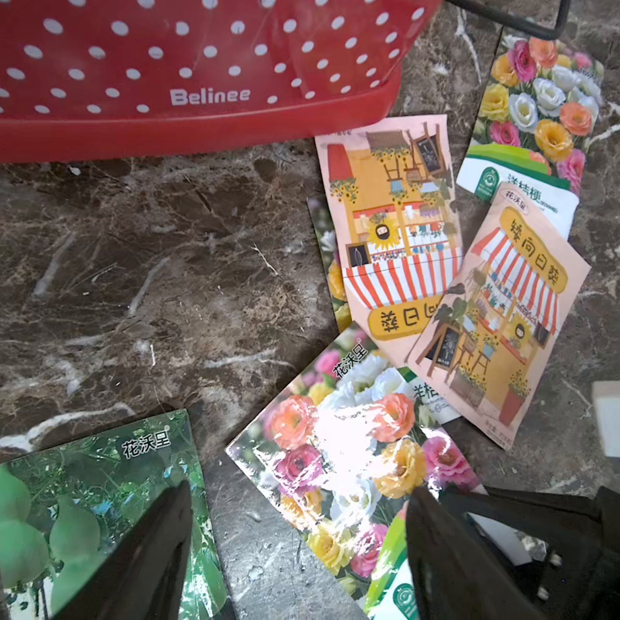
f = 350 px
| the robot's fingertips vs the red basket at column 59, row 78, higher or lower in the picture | lower |
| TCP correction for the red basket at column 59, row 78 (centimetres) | left: 11 / up: 10 |
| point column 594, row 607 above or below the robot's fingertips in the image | below |
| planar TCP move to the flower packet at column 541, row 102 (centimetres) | right: 22 / up: 10 |
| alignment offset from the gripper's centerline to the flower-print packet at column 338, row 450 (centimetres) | right: 3 / down: 9 |
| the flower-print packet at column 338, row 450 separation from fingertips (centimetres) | 14 |
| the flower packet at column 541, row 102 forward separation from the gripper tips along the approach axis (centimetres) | 30 |
